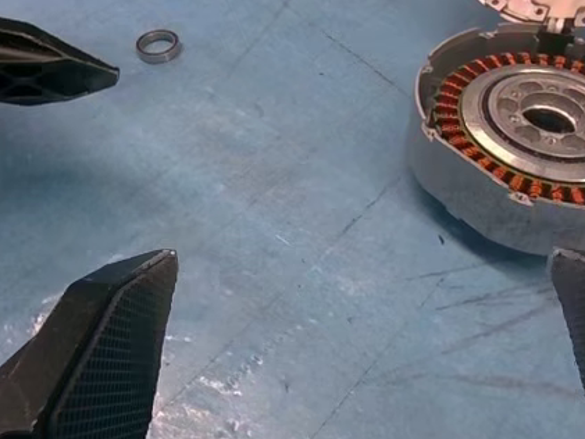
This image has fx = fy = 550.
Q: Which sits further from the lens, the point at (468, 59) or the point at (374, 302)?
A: the point at (468, 59)
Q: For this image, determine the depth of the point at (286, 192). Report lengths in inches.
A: 8 inches
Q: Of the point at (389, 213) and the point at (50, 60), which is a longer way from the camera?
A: the point at (389, 213)
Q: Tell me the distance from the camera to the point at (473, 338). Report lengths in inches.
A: 7 inches
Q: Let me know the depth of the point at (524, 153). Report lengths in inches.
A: 7 inches
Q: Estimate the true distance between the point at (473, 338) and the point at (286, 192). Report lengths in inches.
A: 3 inches
